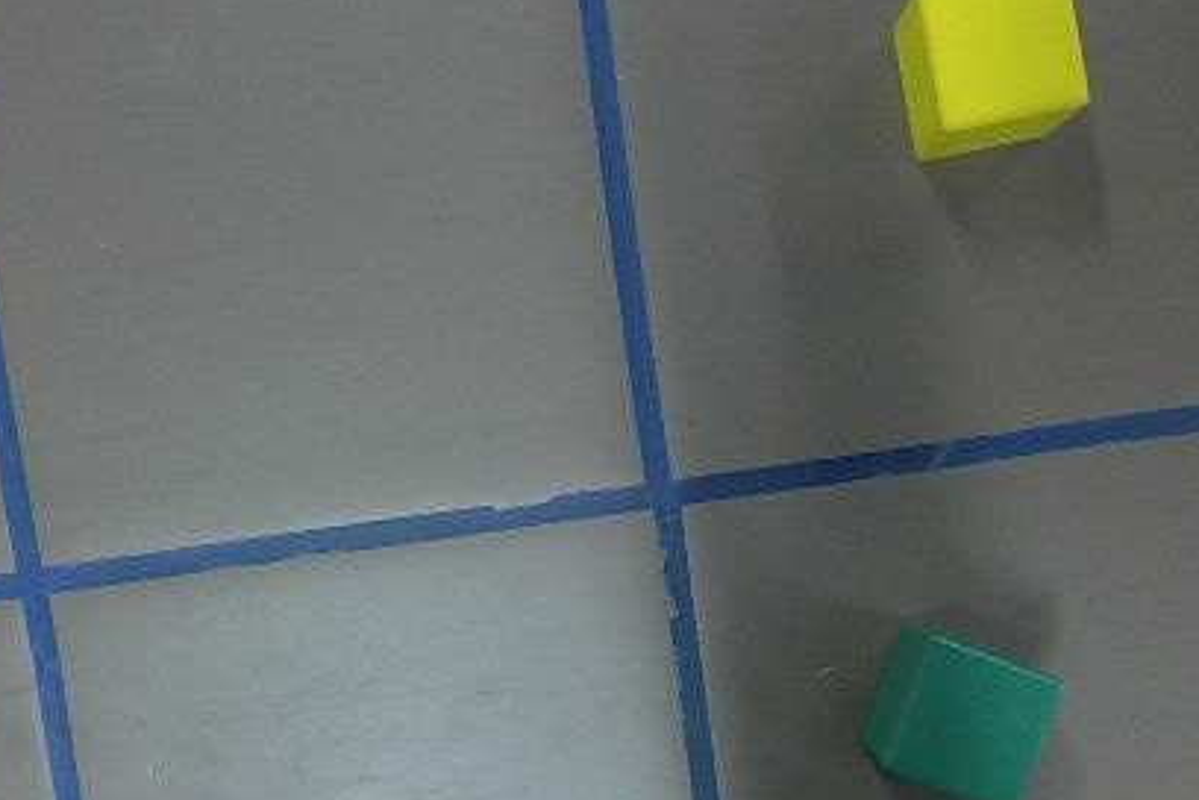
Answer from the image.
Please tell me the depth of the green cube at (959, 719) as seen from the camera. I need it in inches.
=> 18.3 in
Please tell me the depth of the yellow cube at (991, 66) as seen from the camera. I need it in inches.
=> 17.6 in
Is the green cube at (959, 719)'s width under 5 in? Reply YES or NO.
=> YES
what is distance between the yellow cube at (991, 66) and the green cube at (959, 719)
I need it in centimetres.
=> 21.5 cm
